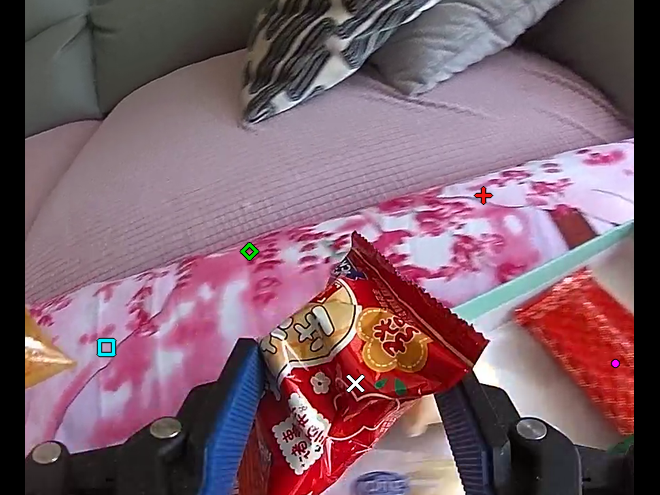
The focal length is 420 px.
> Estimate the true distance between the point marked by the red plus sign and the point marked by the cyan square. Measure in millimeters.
around 291 mm
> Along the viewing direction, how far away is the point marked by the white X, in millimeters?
around 103 mm
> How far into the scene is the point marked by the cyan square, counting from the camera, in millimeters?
around 257 mm
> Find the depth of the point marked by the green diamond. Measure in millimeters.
around 302 mm
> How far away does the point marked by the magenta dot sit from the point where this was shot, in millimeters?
around 166 mm
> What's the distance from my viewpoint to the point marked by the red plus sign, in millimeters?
around 291 mm
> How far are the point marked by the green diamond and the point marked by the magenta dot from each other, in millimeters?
around 247 mm
